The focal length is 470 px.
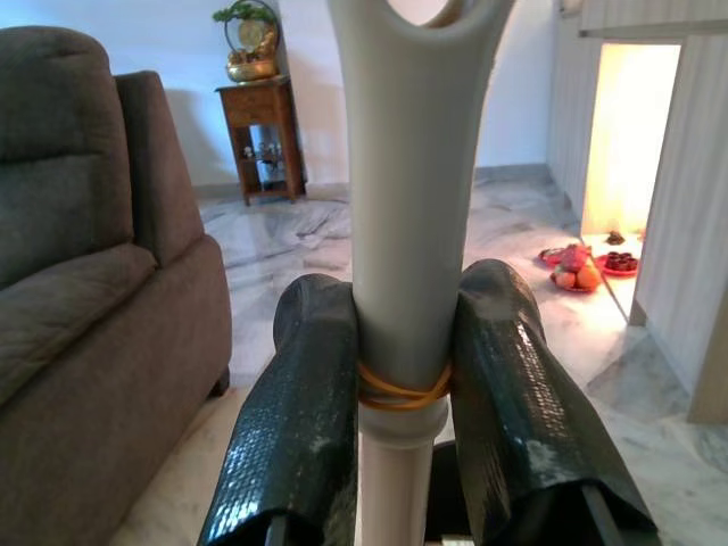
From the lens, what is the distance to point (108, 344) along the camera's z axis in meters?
0.848

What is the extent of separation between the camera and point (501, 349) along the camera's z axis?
7.1 cm

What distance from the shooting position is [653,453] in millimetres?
973

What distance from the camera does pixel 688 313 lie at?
3.427 feet

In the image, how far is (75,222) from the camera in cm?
87.2

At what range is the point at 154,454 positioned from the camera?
37.86 inches

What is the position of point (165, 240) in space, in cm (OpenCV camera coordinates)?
(-43.6, -6.9, 100.6)

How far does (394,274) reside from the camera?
0.078 m

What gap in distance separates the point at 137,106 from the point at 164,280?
0.365m

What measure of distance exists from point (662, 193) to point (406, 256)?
1.355 meters

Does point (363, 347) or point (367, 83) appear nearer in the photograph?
point (367, 83)

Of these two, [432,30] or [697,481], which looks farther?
[697,481]

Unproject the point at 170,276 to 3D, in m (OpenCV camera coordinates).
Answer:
(-0.424, 0.010, 1.001)

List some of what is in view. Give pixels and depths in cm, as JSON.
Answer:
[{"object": "handle", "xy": [408, 171], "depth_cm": 6.8}]

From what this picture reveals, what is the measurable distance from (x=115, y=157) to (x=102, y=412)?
19.08 inches

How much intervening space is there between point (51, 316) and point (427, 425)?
892mm

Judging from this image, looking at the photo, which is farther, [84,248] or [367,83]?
[84,248]

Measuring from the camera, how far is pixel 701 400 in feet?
3.295
